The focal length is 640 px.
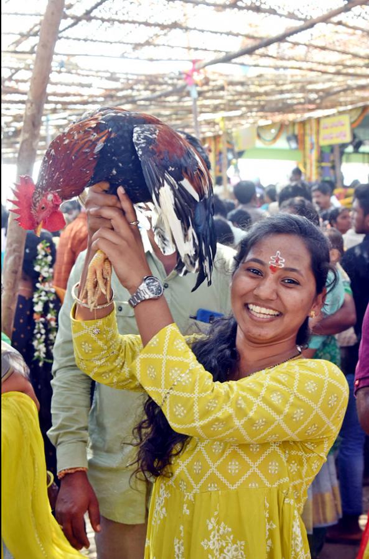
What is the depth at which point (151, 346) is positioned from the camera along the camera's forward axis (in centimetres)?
140

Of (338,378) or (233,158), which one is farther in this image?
(233,158)

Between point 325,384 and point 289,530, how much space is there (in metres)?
0.36

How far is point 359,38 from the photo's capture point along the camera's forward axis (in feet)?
23.0

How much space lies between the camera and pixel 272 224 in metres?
1.74

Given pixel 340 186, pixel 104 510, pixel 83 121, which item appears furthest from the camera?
pixel 340 186

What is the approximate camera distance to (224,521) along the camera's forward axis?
1493 mm

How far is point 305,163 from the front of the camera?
11.8 meters

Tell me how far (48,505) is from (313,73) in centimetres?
898

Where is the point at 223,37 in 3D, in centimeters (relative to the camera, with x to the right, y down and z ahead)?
(39, -247, 652)

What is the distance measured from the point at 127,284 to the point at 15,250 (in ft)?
3.86

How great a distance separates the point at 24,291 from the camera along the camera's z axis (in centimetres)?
375

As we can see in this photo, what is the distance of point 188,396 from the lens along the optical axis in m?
1.38

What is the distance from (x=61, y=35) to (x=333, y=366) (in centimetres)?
514

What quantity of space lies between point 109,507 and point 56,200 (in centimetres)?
106

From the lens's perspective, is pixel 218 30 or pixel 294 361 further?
pixel 218 30

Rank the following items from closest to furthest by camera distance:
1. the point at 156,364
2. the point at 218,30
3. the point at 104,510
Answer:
the point at 156,364 < the point at 104,510 < the point at 218,30

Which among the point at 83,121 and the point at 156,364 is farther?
the point at 83,121

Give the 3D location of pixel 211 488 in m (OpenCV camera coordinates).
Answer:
(0.06, 0.50, 1.52)

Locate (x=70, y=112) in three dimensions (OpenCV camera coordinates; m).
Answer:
(-1.88, -2.77, 10.59)

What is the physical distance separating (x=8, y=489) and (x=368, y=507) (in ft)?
10.7

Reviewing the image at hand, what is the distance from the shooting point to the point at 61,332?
7.25 feet

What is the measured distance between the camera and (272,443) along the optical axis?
1.57m
